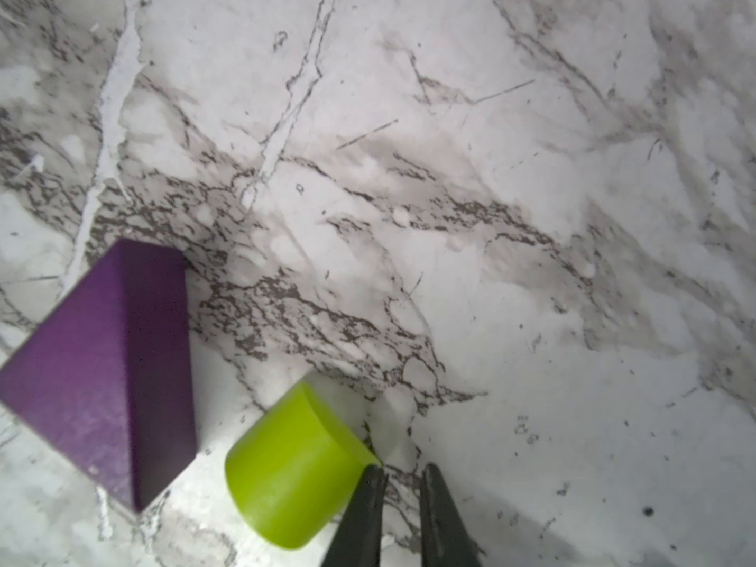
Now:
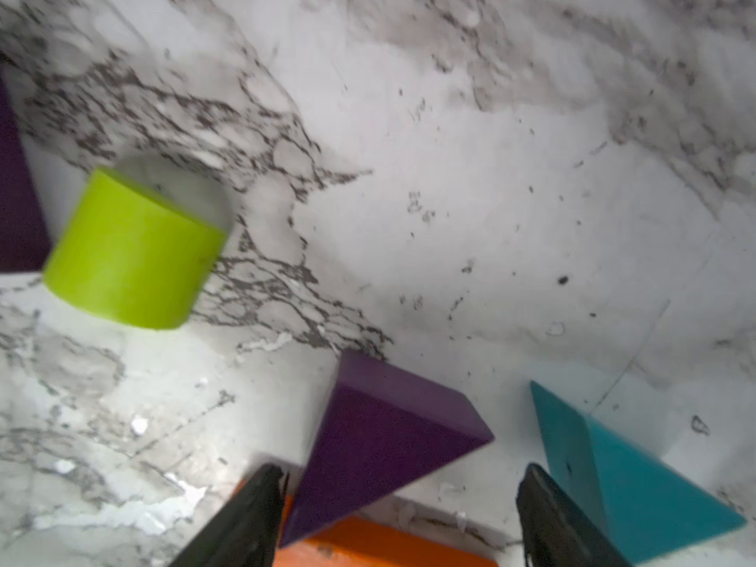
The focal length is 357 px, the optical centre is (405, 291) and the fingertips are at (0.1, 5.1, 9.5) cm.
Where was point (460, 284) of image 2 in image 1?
[554, 505]
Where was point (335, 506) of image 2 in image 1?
out of view
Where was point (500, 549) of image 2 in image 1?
out of view
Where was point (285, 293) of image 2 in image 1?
[394, 497]
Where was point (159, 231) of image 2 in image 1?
[322, 461]
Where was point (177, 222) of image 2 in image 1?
[338, 454]
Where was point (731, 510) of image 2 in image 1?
out of view
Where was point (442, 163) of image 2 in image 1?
[550, 392]
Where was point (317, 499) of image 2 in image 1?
out of view
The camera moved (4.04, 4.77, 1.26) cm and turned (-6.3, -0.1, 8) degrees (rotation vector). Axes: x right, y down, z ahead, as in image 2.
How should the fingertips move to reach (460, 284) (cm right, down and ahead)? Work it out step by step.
Same point in image 1: (554, 505)
Lens distortion: small, but non-square pixels can throw off triangulation
Depth by eye ≈ 11.2 cm
Right of the camera = (x − centre x) × depth ÷ focal length = (460 − 405) × 11.2 ÷ 357 = 1.7 cm
Down from the camera = (y − centre y) × depth ÷ focal length = (284 − 291) × 11.2 ÷ 357 = -0.2 cm
Offset = (right, down, depth) − fingertips = (1.7, -0.2, 11.2) − (0.1, 5.1, 9.5) = (1.6, -5.3, 1.7) cm
Would closing now pinch that exact spot? no
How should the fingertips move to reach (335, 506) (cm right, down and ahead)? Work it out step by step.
Same point in image 1: out of view, so can't triangulate
Depth by eye ≈ 9.0 cm
Right of the camera ≈ -1.8 cm
Down from the camera ≈ 5.1 cm
Offset = (right, down, depth) − fingertips = (-1.8, 5.1, 9.0) − (0.1, 5.1, 9.5) = (-1.9, 0.0, -0.5) cm
Would closing now pinch that exact spot? yes
